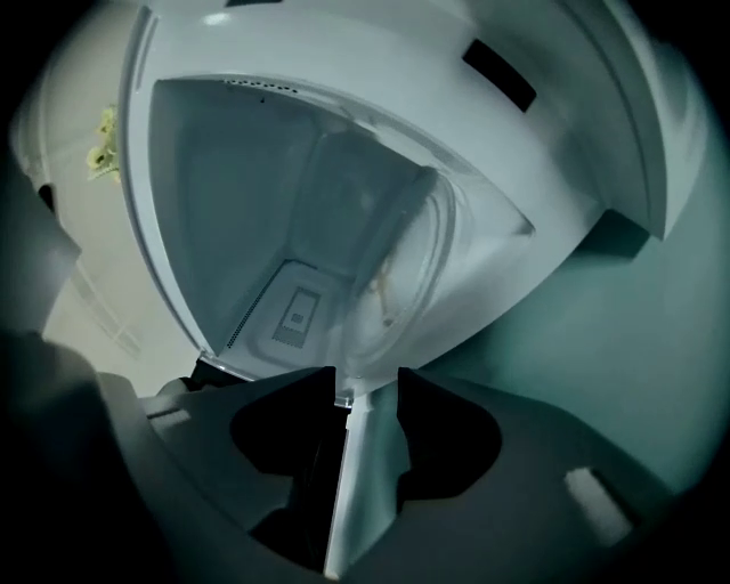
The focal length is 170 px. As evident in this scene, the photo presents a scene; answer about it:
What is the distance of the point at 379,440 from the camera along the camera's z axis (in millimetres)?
156

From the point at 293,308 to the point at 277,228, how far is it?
15.0 cm

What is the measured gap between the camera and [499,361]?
0.292ft

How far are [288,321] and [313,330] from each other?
0.05 metres

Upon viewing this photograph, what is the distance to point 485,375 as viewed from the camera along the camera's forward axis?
9.4 centimetres

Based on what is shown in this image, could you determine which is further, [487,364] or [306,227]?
[306,227]

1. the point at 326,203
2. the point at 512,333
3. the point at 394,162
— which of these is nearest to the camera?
the point at 512,333

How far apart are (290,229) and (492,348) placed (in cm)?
36.1

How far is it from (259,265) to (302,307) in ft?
0.37

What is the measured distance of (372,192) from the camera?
28.2 centimetres

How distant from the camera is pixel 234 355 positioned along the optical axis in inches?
7.70

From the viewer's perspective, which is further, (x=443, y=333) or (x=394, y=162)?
(x=394, y=162)

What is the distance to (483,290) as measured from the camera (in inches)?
3.17

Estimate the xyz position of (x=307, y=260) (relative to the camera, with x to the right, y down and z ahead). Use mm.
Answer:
(-131, -55, 379)

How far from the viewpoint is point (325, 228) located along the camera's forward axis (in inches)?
13.11

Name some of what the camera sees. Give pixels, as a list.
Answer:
- glass turntable plate (399, 262)

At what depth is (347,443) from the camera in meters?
0.19

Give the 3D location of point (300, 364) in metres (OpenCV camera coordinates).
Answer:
(-0.098, 0.121, 0.240)
